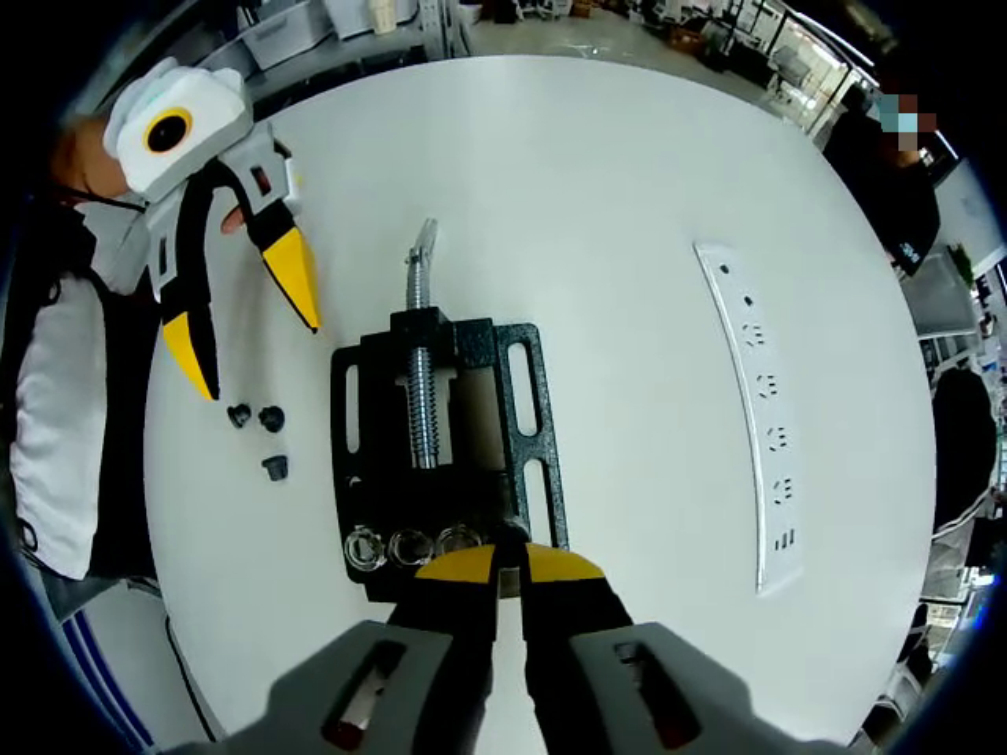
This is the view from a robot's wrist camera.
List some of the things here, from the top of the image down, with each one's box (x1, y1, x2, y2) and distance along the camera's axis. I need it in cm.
- white power strip: [694, 244, 804, 593], 20.6 cm
- small black rubber stopper: [227, 403, 252, 429], 18.7 cm
- small black rubber stopper: [258, 406, 285, 433], 18.7 cm
- small black rubber stopper: [261, 455, 288, 481], 17.9 cm

